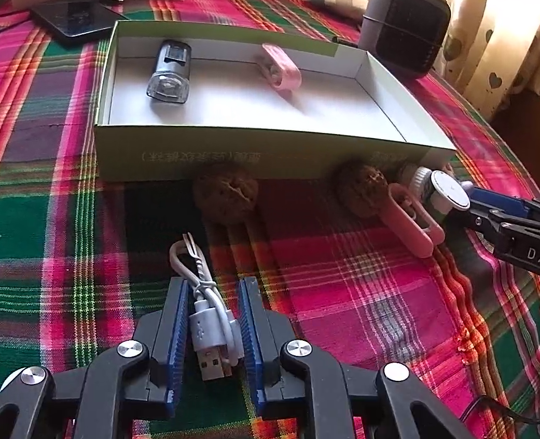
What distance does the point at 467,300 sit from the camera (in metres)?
0.175

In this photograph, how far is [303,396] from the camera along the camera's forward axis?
2.73 inches

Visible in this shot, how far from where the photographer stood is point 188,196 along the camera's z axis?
157 mm

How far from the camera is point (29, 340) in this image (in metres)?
0.092

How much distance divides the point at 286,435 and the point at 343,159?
14.4 centimetres

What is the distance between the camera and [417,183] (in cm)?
18.8

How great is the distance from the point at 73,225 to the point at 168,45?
15.8 cm

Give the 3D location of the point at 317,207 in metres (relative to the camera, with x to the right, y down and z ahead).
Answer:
(0.027, -0.007, 0.180)

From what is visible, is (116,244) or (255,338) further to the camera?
(116,244)

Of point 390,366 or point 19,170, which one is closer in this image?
point 390,366

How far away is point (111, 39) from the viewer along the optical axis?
0.561 ft

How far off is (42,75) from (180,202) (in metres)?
0.170

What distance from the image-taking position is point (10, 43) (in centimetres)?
20.2

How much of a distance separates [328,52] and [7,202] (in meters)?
0.290

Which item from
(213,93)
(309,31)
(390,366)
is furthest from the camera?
(309,31)

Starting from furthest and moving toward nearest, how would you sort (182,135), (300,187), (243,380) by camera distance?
(300,187) → (182,135) → (243,380)

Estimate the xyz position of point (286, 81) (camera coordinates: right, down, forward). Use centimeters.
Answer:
(1.6, -10.7, 23.5)

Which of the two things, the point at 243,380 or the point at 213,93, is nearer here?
the point at 243,380

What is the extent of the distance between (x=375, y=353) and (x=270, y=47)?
23.7cm

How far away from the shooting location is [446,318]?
16.1cm

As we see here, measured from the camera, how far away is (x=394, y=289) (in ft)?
0.533

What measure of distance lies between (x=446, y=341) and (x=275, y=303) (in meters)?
0.106

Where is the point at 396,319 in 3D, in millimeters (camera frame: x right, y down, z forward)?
(67, 51, 151)
